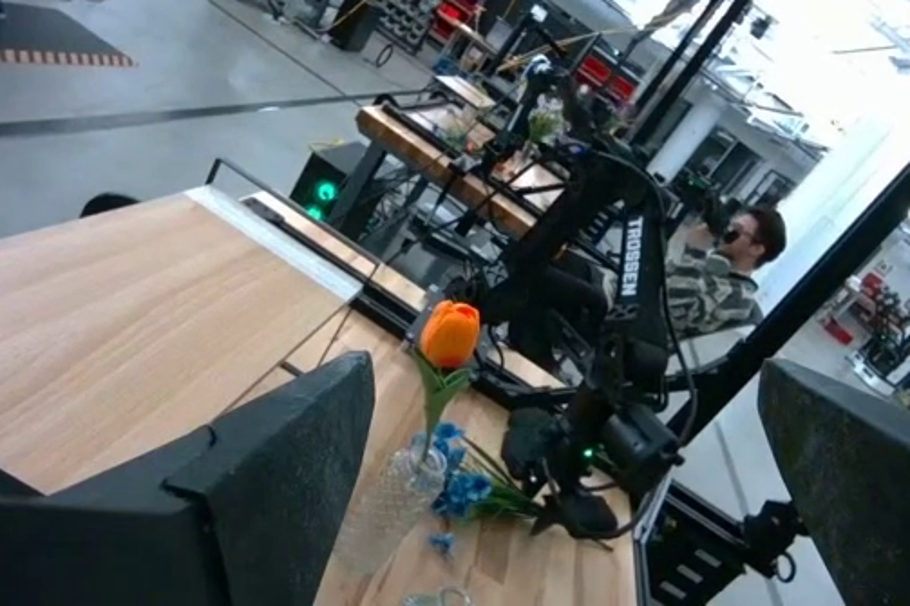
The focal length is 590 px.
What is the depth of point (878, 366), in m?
4.626
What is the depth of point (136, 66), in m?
3.152
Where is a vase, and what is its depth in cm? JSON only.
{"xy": [397, 500], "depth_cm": 50.6}
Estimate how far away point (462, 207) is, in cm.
193.5
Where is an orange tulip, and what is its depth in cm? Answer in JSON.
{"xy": [449, 340], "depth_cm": 38.1}
